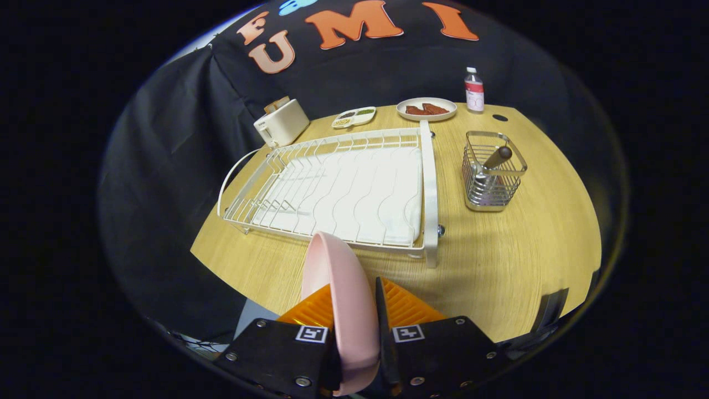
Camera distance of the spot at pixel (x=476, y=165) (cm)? Around 16.9 cm.
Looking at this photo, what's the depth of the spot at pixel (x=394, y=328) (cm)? Around 6.6 cm.
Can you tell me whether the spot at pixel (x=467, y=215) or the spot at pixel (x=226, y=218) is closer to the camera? The spot at pixel (x=467, y=215).
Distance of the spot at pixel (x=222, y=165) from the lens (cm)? Around 76.5 cm.
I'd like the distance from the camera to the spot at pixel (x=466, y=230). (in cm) Around 21.3 cm.
